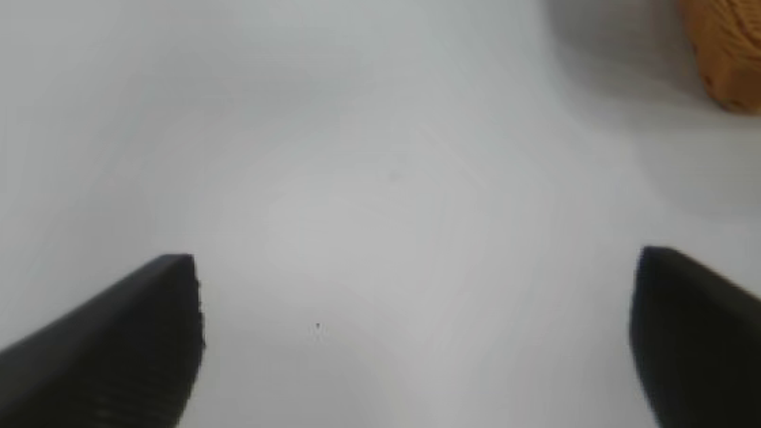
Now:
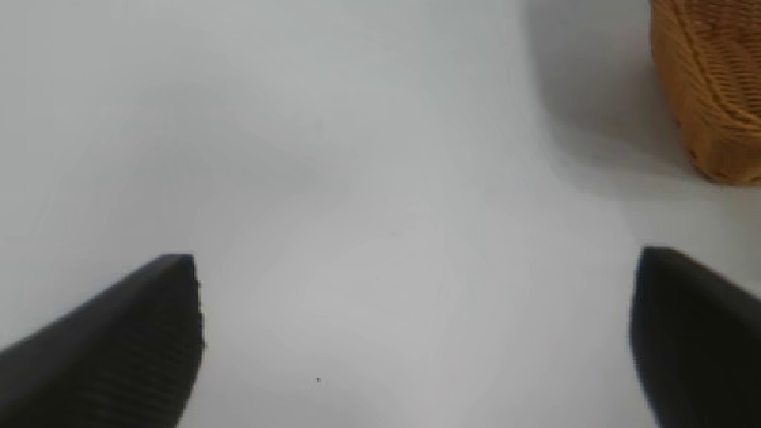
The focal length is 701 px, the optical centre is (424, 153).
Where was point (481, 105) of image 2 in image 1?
[483, 27]
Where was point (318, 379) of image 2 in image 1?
[317, 325]
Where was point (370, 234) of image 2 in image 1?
[365, 171]
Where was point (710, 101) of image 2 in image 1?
[733, 28]
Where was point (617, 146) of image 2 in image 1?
[628, 71]
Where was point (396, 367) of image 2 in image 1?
[394, 312]
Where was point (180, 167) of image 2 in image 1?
[161, 101]
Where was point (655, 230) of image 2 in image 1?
[666, 163]
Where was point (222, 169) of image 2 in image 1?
[206, 102]
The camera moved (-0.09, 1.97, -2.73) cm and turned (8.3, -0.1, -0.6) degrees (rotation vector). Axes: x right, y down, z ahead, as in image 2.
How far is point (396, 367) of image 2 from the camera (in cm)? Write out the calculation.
Match in image 1: (394, 312)
Lens distortion: small
Corrected for the turn = (394, 312) rotated by (-8.3, 0.1, 0.6) degrees = (392, 423)
Parallax in y = 423 − 367 = 56 px
Pixels from centre = 423 − 153 = 270 px
Depth = (focal length × move down − pixels from centre × move ahead) ÷ parallax = (701 × 1.97 − 270 × (-2.73)) ÷ 56 = (1380.97 − (-737.1)) ÷ 56 = 2118.07 ÷ 56 = 37.8 cm
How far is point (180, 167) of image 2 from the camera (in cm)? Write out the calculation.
Match in image 1: (161, 101)
Lens distortion: small
Corrected for the turn = (161, 101) rotated by (-8.3, 0.1, 0.6) degrees = (163, 200)
Parallax in y = 200 − 167 = 33 px
Pixels from centre = 200 − 153 = 47 px
Depth = (focal length × move down − pixels from centre × move ahead) ÷ parallax = (701 × 1.97 − 47 × (-2.73)) ÷ 33 = (1380.97 − (-128.31)) ÷ 33 = 1509.28 ÷ 33 = 45.7 cm
